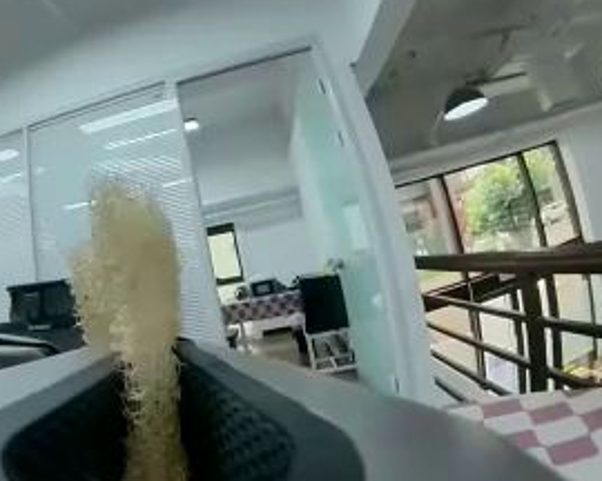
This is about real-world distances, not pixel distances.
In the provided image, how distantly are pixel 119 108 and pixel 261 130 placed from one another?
2373 mm

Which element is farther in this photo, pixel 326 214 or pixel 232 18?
pixel 326 214

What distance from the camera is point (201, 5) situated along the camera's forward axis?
5.601ft

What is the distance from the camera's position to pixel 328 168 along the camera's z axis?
2256 mm

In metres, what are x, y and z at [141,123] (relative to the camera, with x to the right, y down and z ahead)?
(-0.867, -0.653, 1.653)

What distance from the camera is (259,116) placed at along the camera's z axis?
3766 millimetres

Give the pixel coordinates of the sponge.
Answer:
(125, 310)

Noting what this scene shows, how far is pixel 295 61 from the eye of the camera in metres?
1.934

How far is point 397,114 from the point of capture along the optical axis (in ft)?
13.917

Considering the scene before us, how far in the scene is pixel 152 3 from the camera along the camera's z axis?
65.21 inches

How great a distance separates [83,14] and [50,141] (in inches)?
38.06

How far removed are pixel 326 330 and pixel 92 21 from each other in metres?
2.921

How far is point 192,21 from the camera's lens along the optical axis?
66.85 inches

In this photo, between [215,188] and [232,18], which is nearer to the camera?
[232,18]

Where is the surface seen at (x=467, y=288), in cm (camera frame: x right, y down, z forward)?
(225.2, 67.6, 480.6)

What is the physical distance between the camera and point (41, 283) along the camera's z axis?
922mm

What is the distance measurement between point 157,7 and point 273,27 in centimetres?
77.3
